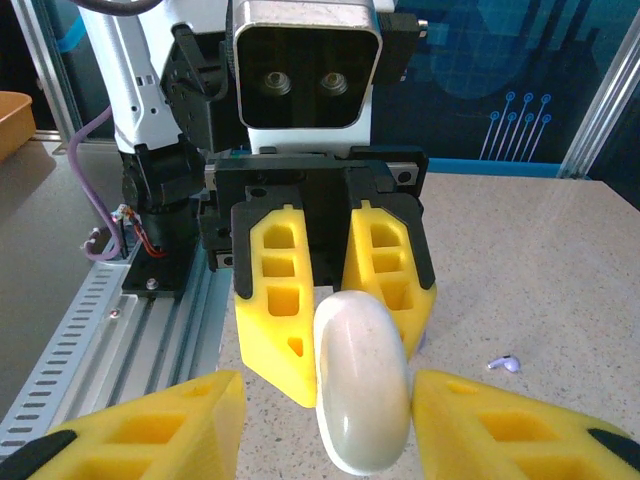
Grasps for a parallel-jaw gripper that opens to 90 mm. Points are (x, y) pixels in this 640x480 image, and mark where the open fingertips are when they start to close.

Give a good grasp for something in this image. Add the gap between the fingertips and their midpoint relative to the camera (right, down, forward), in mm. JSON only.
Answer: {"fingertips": [[502, 352], [505, 377]], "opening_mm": 33, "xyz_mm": [194, 128, 414]}

